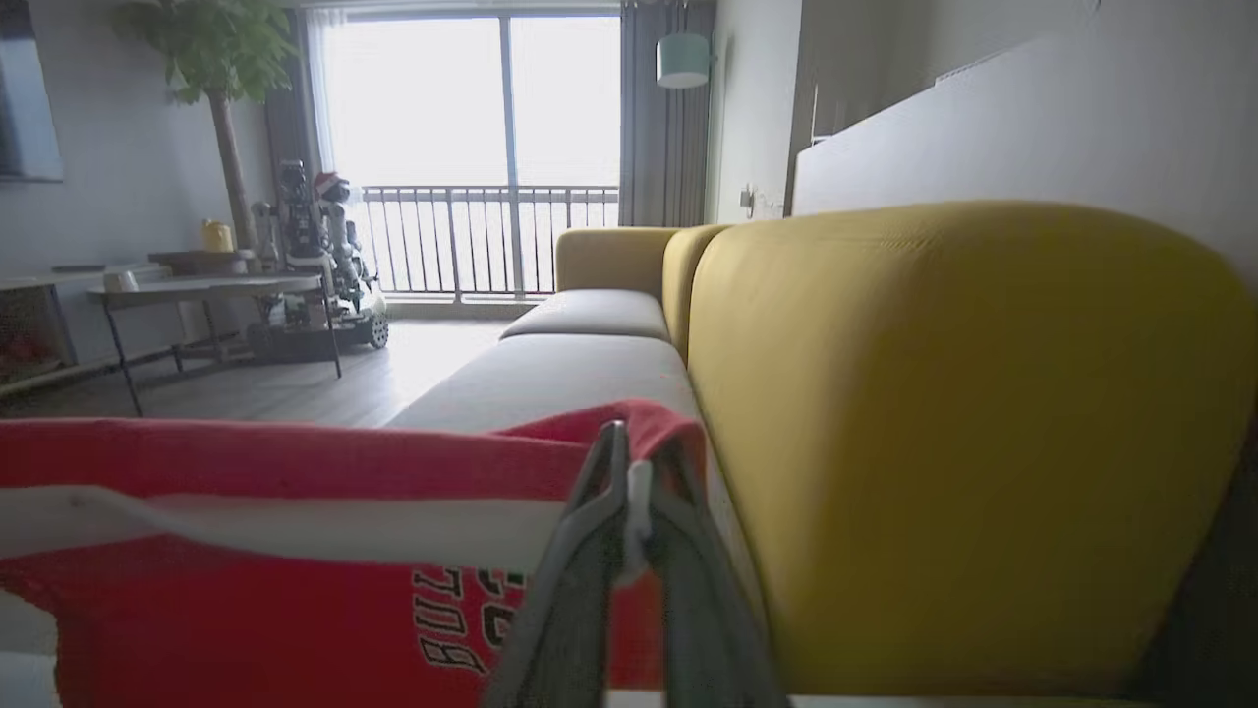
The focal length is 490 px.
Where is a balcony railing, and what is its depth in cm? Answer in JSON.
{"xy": [456, 242], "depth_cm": 340.5}
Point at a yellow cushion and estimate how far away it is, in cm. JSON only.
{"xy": [971, 362], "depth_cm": 30.0}
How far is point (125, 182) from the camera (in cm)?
221.7
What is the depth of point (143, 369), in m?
2.31
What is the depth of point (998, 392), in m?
0.30
